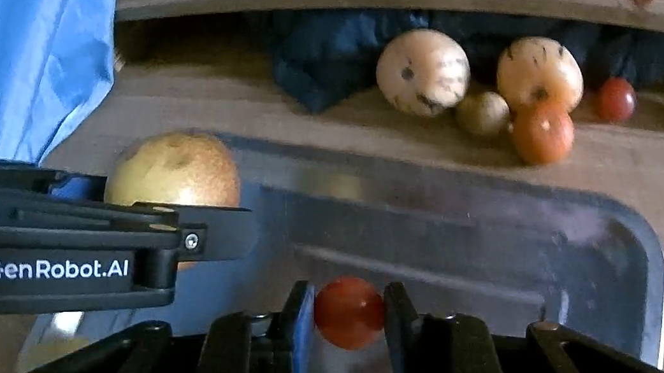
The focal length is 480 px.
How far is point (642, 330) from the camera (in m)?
0.166
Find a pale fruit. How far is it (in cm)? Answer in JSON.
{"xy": [536, 70], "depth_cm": 23.3}
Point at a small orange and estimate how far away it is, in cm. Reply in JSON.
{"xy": [543, 128], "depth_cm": 22.5}
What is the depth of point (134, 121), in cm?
33.7
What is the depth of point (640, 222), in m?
0.194
